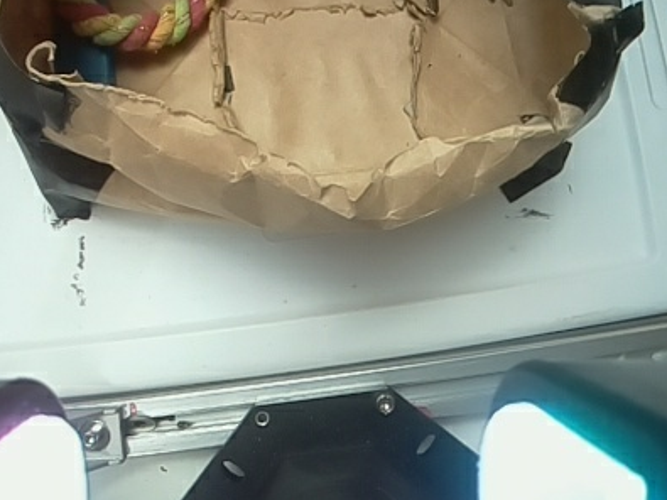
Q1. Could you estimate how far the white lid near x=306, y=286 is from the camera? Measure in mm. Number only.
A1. 286

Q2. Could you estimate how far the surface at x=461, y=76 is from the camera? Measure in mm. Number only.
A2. 299

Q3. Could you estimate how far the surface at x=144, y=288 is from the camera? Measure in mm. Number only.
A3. 279

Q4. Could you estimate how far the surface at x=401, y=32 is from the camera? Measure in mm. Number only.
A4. 297

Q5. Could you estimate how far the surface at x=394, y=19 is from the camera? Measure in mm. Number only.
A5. 297

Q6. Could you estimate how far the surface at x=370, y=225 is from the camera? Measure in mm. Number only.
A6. 177

